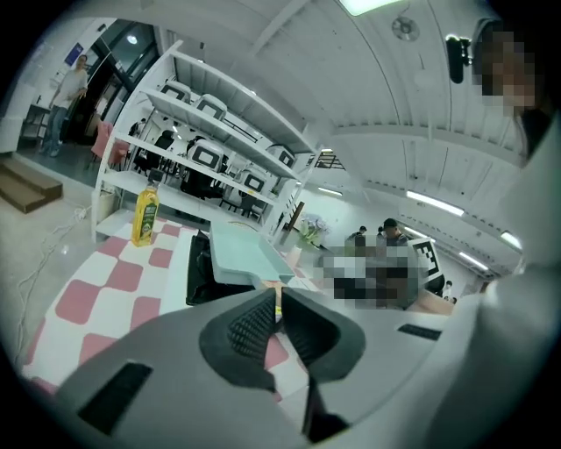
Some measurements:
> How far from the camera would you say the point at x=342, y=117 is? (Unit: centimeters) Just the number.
180.2
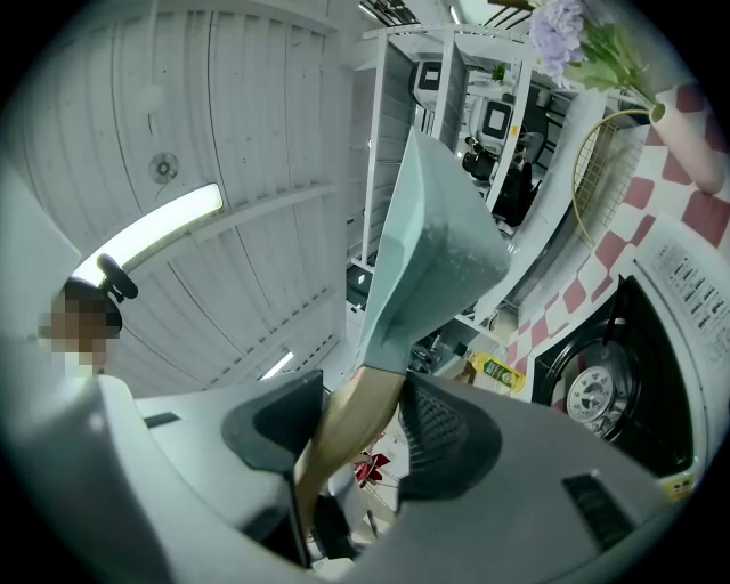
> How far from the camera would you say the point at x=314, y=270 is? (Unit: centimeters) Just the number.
282.0
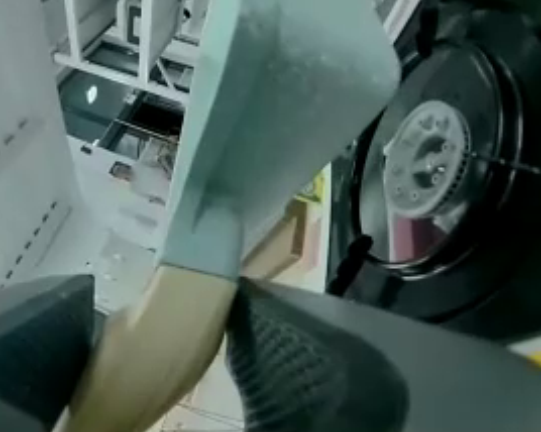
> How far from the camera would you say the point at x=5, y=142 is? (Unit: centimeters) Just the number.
215.1
